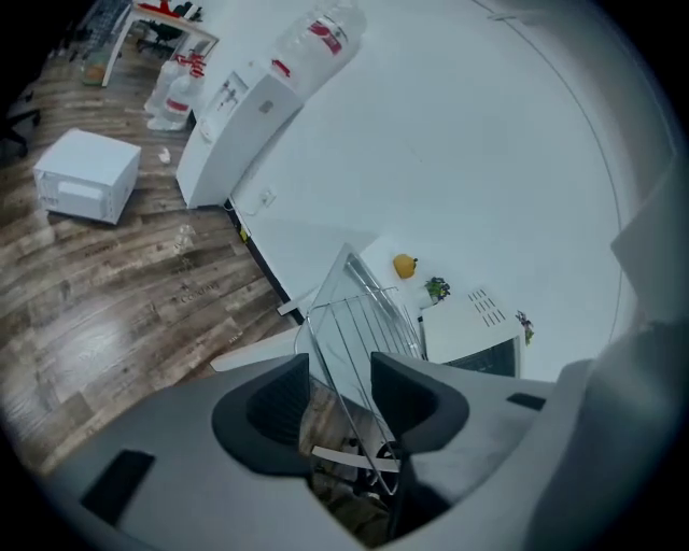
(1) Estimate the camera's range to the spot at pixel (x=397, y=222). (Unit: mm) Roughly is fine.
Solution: 661 millimetres
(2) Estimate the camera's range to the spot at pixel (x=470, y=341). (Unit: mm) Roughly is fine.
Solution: 328 millimetres
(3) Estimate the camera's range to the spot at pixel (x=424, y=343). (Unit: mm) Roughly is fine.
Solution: 454 millimetres
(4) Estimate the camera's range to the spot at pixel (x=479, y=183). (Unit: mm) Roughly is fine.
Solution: 487 millimetres
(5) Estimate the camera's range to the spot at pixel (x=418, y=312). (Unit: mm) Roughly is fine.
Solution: 611 millimetres
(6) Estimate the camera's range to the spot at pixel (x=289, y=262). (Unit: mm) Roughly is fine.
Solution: 922 millimetres
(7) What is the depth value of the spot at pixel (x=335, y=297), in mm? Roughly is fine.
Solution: 216 millimetres
